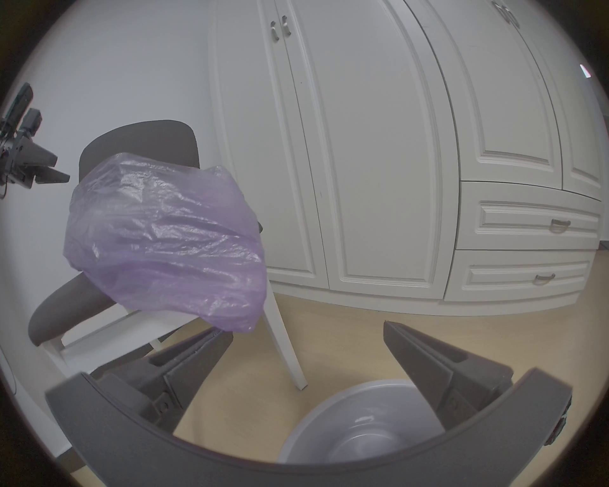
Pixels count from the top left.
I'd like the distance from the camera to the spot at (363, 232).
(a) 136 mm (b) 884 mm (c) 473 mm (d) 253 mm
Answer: c
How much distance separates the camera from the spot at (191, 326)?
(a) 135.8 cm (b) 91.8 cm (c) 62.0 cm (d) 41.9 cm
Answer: c
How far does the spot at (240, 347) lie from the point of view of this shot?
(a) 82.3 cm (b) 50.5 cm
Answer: b
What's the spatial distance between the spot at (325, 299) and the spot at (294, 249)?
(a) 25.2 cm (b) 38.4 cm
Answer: a
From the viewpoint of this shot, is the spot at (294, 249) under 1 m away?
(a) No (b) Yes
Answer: b
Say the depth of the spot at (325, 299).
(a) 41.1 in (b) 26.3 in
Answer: b
